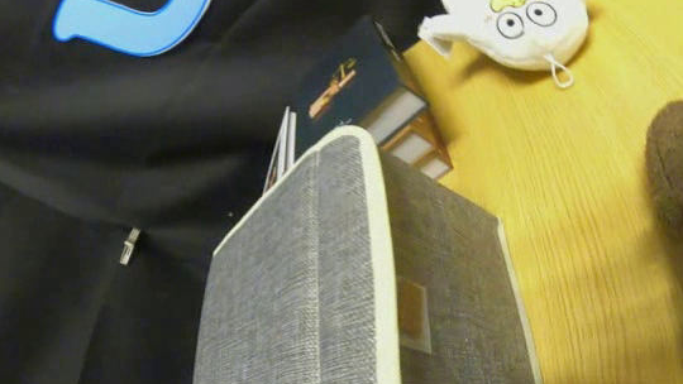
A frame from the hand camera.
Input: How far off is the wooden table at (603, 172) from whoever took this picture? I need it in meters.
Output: 0.290 meters.
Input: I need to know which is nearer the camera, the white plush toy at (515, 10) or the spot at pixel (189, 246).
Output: The white plush toy at (515, 10).
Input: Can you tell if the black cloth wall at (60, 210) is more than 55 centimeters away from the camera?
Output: Yep.
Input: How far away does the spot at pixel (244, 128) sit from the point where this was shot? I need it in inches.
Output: 35.0 inches.
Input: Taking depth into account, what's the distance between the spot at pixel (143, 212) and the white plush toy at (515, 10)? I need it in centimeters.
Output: 100.2 centimeters.
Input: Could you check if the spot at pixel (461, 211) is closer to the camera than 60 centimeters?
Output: Yep.
